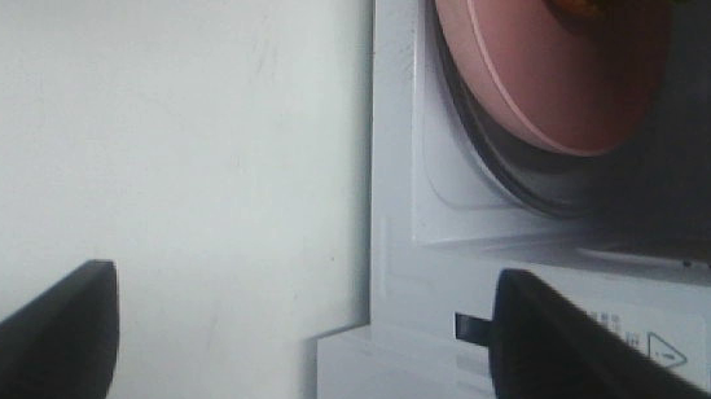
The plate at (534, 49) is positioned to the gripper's right.
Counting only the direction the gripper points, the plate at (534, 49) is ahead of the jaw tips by 23 cm.
